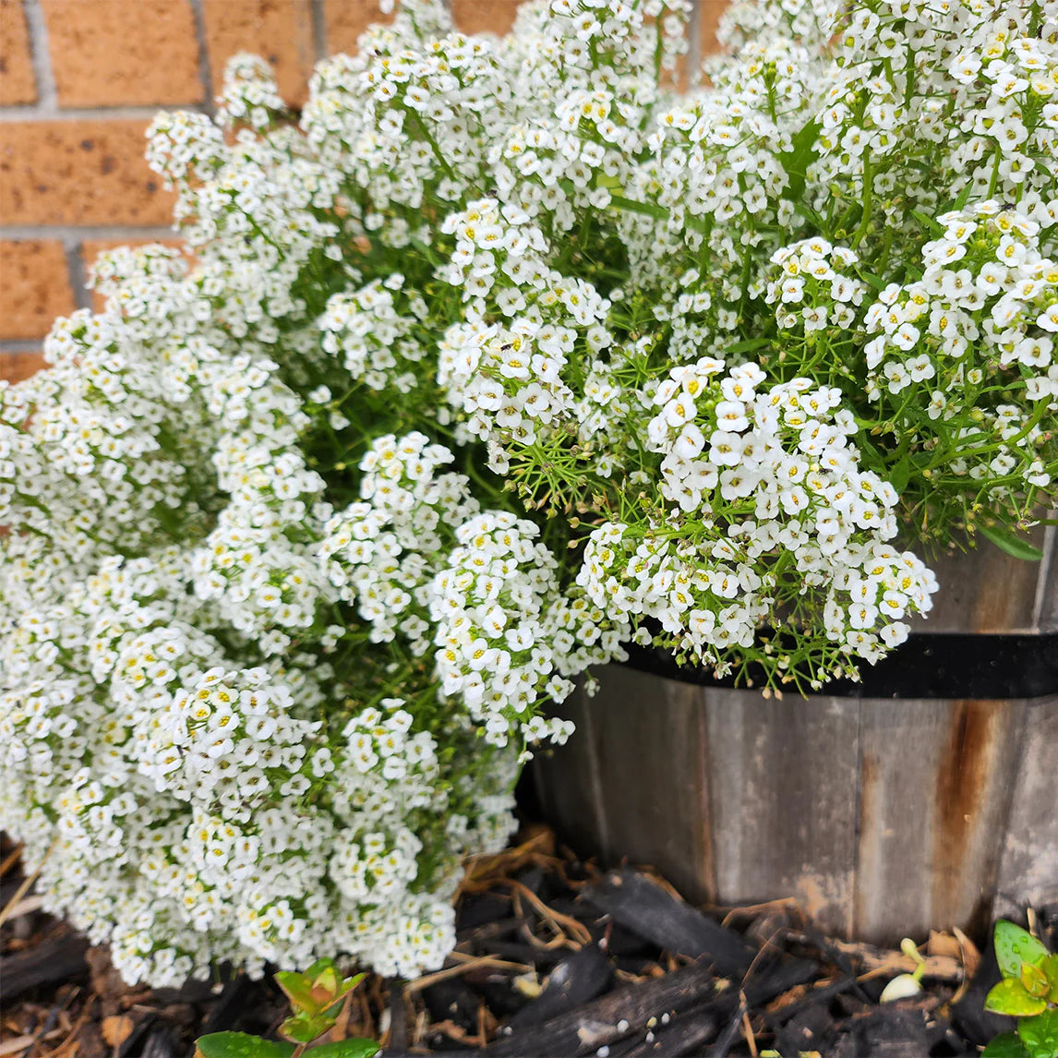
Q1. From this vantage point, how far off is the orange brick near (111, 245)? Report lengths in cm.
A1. 98.7

